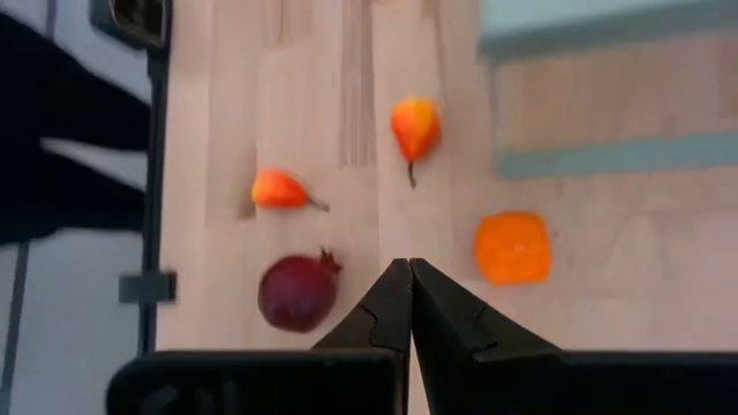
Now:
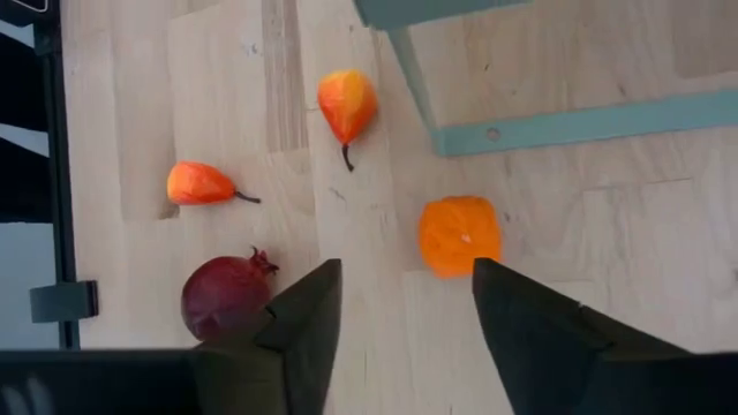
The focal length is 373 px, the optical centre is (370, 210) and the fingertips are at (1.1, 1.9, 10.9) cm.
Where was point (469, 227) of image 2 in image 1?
[523, 239]
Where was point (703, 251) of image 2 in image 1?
out of view
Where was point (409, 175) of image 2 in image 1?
[467, 192]
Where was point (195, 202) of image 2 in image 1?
[273, 205]
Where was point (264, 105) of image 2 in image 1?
[338, 127]
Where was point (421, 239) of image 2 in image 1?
[476, 248]
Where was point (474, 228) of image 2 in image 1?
[527, 240]
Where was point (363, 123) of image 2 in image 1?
[428, 145]
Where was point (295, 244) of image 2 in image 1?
[358, 248]
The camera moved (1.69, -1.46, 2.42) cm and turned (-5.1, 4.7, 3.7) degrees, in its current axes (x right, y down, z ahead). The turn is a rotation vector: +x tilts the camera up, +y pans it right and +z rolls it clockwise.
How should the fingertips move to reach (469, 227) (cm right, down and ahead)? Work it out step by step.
Same point in image 1: (523, 239)
Lens distortion: small
With the camera's turn undone = (523, 239) rotated by (5.1, -4.7, -3.7) degrees = (489, 197)
Shift in y = 197 - 227 = -30 px
Pixels from centre = 197 - 210 = -13 px
Depth = (focal length × move down - pixels from centre × move ahead) / shift = (373 × (-1.46) - (-13) × 2.42) / (-30) = (-544.58 - (-31.46)) / (-30) = -513.12 / (-30) = 17.1 cm
Right of the camera = (x - centre x) × depth / focal length = (469 - 370) × 17.1 / 373 = 4.5 cm
Down from the camera = (y - centre y) × depth / focal length = (227 - 210) × 17.1 / 373 = 0.8 cm
Offset = (right, down, depth) - fingertips = (4.5, 0.8, 17.1) - (1.1, 1.9, 10.9) = (3.4, -1.1, 6.2) cm
Would closing now pinch that exact spot? no
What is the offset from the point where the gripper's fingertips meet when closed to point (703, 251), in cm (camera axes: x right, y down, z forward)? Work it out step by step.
Same point in image 1: out of view, so can't triangulate
Estimated depth ≈ 16.6 cm
Right of the camera ≈ 15.1 cm
Down from the camera ≈ 1.9 cm
Offset = (right, down, depth) - fingertips = (15.1, 1.9, 16.6) - (1.1, 1.9, 10.9) = (14.0, 0.0, 5.7) cm
Would closing now pinch that exact spot? no
